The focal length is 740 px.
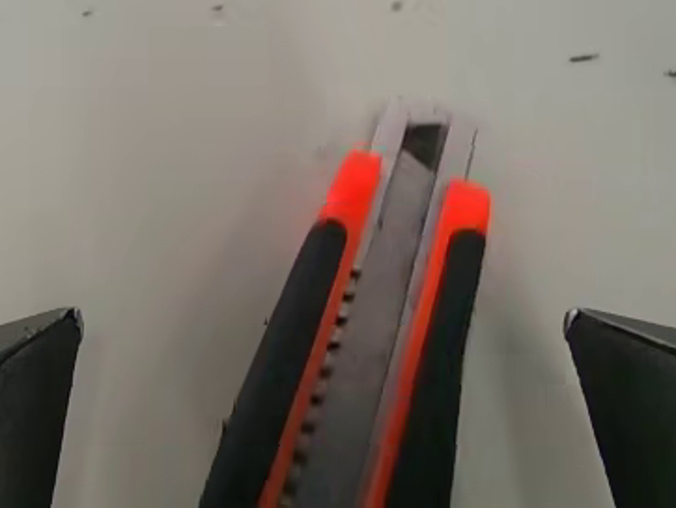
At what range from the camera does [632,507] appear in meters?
0.09

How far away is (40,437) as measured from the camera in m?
0.08

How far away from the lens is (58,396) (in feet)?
0.29

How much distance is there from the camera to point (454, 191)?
125 millimetres

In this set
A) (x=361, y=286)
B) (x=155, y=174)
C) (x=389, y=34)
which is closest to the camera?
(x=361, y=286)

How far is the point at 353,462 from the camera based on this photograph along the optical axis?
0.304 ft

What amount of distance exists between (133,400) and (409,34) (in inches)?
3.92

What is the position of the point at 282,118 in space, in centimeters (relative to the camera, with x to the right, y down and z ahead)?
(-1.1, -2.6, 14.4)

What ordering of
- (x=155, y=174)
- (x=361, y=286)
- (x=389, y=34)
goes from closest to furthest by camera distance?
(x=361, y=286)
(x=155, y=174)
(x=389, y=34)

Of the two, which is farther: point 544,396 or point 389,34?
point 389,34

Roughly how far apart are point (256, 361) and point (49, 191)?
54 millimetres

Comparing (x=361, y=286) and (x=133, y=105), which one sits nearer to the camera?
(x=361, y=286)

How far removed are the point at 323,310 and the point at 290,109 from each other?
0.06 metres

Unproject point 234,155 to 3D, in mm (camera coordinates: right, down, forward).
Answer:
(-19, -18, 137)

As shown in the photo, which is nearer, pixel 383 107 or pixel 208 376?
pixel 208 376

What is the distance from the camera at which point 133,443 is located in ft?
0.34

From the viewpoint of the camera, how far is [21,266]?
11.7 cm

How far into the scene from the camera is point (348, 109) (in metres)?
0.15

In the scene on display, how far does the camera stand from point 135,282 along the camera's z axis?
11.8cm

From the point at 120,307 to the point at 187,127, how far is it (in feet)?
0.14

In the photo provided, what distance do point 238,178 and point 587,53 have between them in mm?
83

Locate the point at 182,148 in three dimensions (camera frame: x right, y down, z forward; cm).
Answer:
(-2.9, -1.9, 13.6)

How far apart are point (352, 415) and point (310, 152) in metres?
0.06
